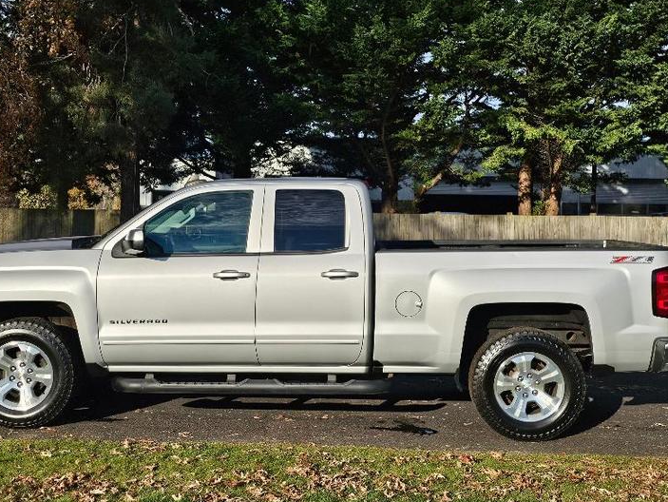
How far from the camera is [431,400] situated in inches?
319

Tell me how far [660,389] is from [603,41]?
54.6 ft

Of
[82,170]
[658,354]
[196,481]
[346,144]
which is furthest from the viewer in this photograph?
[346,144]

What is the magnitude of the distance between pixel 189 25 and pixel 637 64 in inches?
494

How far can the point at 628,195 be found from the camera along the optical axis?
122 ft

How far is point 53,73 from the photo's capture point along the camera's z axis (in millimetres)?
20864

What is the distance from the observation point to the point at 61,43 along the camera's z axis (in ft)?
63.1

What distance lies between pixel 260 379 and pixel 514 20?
1896cm

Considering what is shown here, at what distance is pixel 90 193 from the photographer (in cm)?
2941

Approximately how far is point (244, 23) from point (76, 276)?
750 inches

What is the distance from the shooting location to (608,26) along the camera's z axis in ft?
74.6

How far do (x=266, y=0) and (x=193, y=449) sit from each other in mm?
21306

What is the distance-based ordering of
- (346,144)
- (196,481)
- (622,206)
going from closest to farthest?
1. (196,481)
2. (346,144)
3. (622,206)

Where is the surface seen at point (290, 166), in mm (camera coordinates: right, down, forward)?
(-1516, -2912, 28760)

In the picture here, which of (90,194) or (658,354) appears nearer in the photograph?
(658,354)

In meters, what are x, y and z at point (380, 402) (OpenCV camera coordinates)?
(0.44, 1.43, 7.94)

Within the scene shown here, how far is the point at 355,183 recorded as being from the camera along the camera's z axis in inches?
276

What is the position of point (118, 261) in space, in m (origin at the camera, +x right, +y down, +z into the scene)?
(-1.78, 0.09, 6.83)

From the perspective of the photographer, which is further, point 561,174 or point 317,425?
point 561,174

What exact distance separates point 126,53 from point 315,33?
18.6ft

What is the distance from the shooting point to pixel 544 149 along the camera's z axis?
2529cm

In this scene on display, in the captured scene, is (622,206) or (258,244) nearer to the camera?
(258,244)

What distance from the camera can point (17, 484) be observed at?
5.22m
